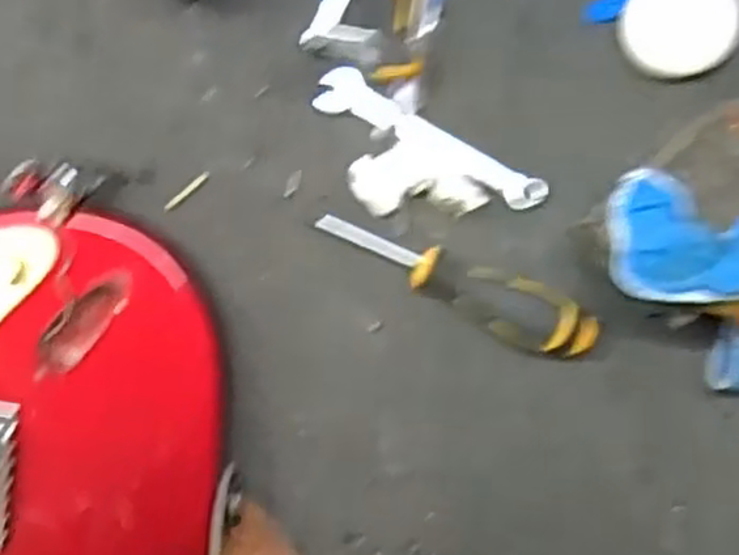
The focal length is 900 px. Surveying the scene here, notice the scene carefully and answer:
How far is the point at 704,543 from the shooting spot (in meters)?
0.549

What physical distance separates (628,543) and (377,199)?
9.62 inches

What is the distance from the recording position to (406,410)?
532 millimetres

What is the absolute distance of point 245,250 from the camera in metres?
0.517

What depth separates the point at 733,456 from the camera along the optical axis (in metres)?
0.538

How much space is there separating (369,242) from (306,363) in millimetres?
78

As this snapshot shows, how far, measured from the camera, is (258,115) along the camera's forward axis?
0.516 metres

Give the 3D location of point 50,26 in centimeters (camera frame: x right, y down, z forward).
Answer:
(-18.7, -14.7, 50.2)

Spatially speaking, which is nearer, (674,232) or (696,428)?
(674,232)

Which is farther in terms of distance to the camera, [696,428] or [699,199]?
[696,428]

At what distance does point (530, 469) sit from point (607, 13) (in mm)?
260

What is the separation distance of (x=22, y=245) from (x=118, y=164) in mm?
82

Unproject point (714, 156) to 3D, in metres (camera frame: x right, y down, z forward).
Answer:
(0.166, -0.060, 0.469)

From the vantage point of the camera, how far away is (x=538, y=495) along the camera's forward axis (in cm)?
54.8

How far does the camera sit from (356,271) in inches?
20.29

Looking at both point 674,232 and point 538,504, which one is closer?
point 674,232

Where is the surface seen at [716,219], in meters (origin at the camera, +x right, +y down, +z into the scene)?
(0.166, -0.029, 0.468)

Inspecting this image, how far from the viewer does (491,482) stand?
548 millimetres

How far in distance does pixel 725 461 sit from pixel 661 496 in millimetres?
39

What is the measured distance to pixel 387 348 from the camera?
52.4 cm

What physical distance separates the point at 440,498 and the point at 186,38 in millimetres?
307
